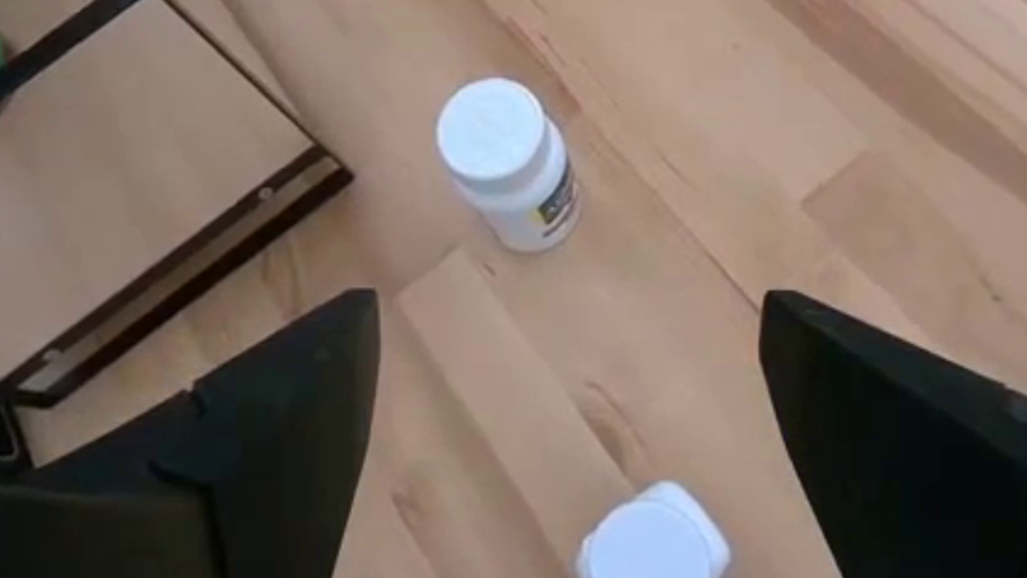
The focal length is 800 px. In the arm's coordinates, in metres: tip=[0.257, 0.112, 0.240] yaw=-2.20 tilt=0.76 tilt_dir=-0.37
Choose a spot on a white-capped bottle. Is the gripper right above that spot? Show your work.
White-capped bottle: pixel (654, 557)
Spot straight below the gripper: (668, 442)
Gap right in the image: about -0.003 m
Gap up in the image: about -0.040 m
Image right, in the arm's axes = (cos(yaw), sin(yaw)) = (cos(-2.20), sin(-2.20)) = (-0.589, -0.808)
Image up, in the arm's axes = (-sin(yaw), cos(yaw)) = (0.808, -0.589)
Move = gap right * image right + gap up * image up = -0.003 * (-0.589, -0.808) + (-0.040) * (0.808, -0.589) = (-0.031, 0.026) m
Target = tip + move = (0.257, 0.112) + (-0.031, 0.026) = (0.226, 0.138) m
Distance to move = sqrt((-0.031)^2 + 0.026^2) = 0.040 m
Lined up (within 0.02 m)? 0.040 >= 0.02, so no
